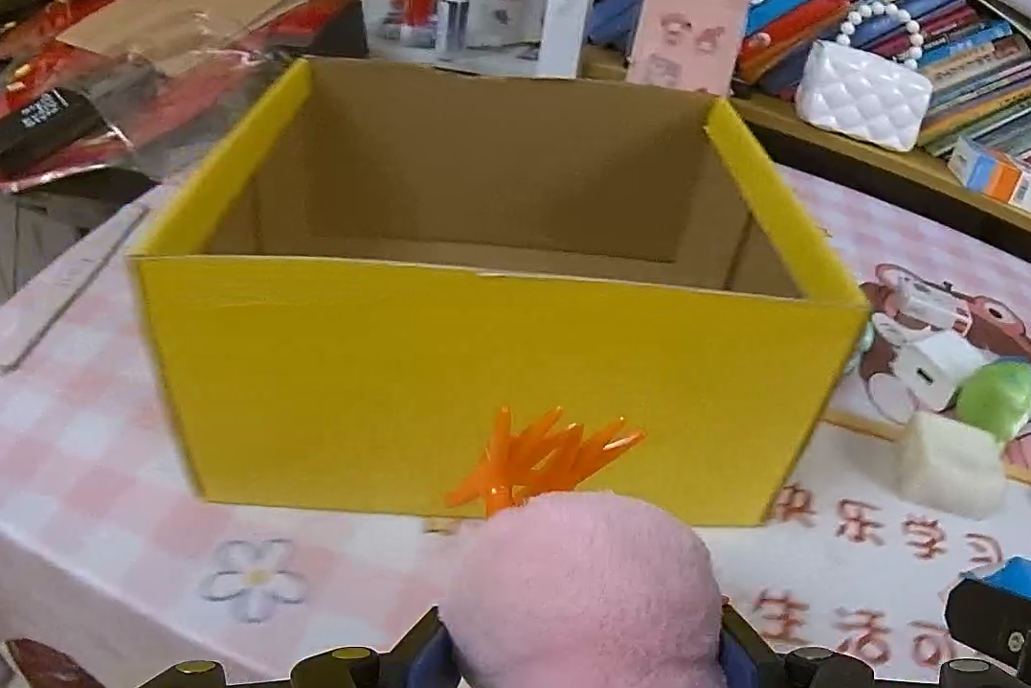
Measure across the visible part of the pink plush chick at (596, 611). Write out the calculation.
True size ~ 4.8 cm
Edge pixels: (448, 629), (721, 597)
Size in the image = sqrt((721 - 448)**2 + (629 - 597)**2) = 275 px
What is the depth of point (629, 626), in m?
0.112
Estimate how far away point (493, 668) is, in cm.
11.6
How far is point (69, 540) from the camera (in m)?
0.234
